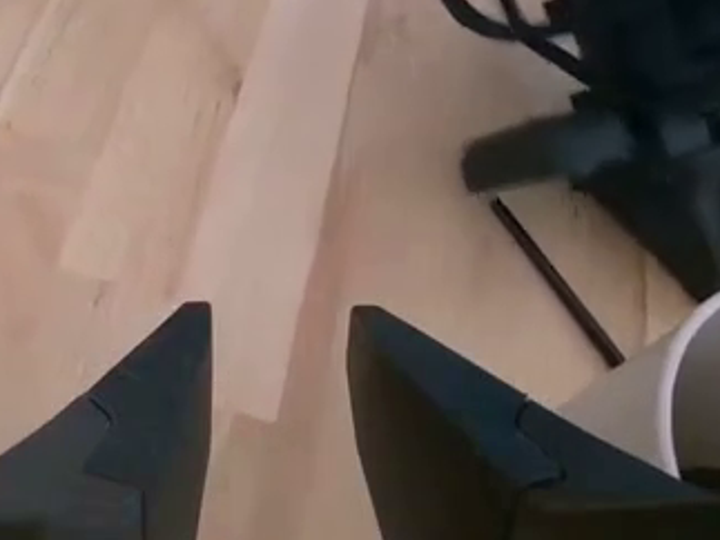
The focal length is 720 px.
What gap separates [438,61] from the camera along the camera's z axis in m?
0.344

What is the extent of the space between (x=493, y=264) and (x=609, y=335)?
0.052m

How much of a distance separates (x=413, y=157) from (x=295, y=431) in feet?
0.429

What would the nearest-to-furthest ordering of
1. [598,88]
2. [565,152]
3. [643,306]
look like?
1. [565,152]
2. [598,88]
3. [643,306]

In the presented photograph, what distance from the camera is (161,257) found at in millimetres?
260

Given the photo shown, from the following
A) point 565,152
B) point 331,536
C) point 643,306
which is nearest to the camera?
point 331,536

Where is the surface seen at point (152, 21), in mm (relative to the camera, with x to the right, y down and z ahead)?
(-91, -110, 305)

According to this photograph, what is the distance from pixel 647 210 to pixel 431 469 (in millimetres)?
267

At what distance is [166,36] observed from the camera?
30.4 centimetres

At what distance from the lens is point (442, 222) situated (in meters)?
0.306

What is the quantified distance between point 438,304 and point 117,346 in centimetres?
12.3

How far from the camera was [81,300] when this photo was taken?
0.244 meters

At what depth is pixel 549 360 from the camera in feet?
0.963

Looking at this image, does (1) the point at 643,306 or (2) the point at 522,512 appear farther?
(1) the point at 643,306

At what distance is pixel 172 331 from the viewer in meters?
0.091

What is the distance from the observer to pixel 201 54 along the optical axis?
0.306 metres

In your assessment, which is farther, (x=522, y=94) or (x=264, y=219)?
(x=522, y=94)

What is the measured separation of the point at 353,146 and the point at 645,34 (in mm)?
113

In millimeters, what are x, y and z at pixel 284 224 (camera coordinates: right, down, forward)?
(-30, -18, 283)

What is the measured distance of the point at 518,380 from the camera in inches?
11.25

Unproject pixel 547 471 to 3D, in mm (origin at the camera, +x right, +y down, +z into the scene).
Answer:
(15, 17, 65)

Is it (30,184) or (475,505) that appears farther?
(30,184)
